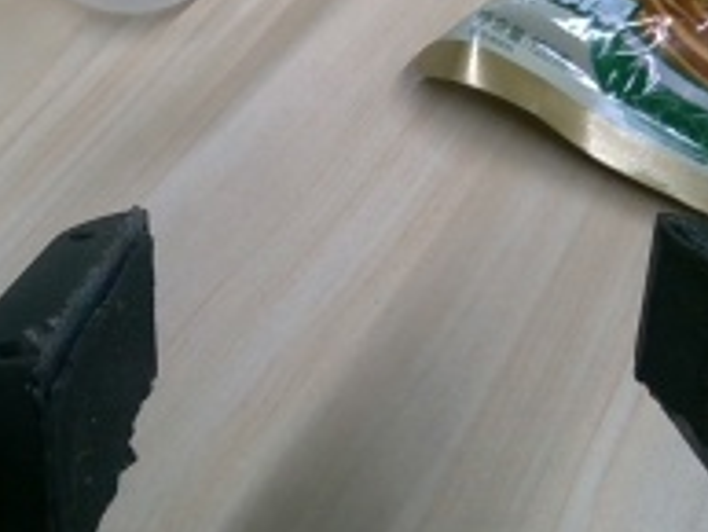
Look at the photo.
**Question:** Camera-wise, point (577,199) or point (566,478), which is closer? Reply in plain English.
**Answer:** Point (566,478).

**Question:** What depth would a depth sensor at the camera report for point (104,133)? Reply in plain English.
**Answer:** It's roughly 175 mm from the lens.

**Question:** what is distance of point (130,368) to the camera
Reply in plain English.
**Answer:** Somewhere near 89 mm.

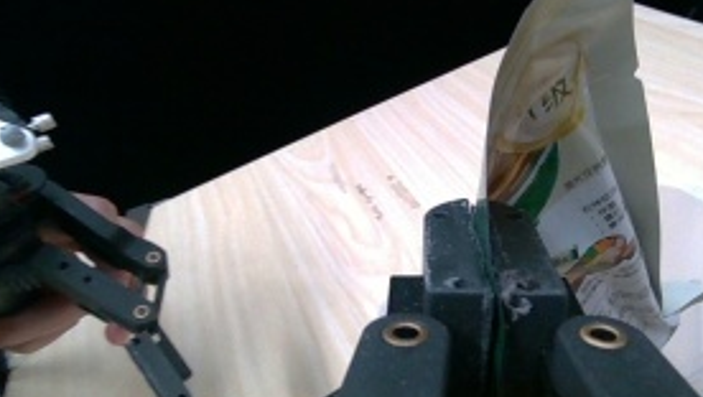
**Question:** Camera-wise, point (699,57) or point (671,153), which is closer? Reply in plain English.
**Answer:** Point (671,153).

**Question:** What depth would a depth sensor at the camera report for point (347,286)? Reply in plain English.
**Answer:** It's roughly 345 mm from the lens.

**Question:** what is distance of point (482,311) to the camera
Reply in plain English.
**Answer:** Somewhere near 75 mm.

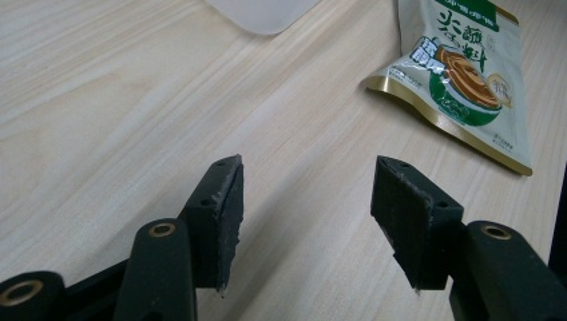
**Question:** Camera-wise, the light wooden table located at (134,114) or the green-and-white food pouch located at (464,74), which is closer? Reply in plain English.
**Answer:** The light wooden table.

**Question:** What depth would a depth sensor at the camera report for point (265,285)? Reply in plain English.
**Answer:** It's roughly 130 mm from the lens.

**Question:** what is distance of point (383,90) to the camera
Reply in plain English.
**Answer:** Somewhere near 179 mm.

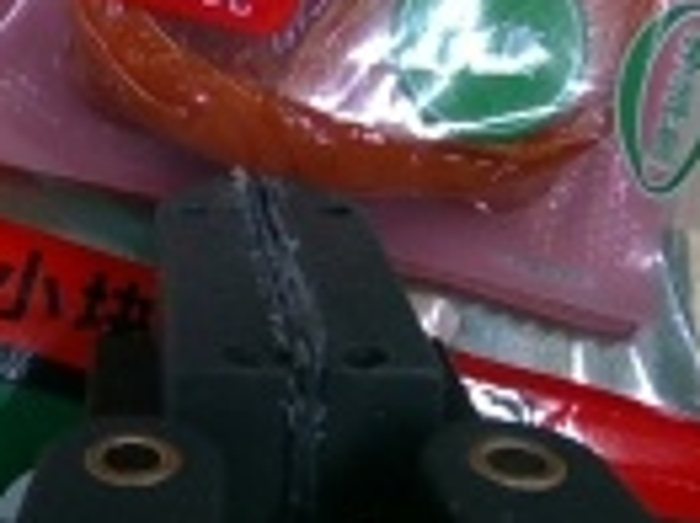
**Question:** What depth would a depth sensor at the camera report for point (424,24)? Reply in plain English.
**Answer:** It's roughly 100 mm from the lens.

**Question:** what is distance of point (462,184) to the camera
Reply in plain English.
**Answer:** Somewhere near 100 mm.

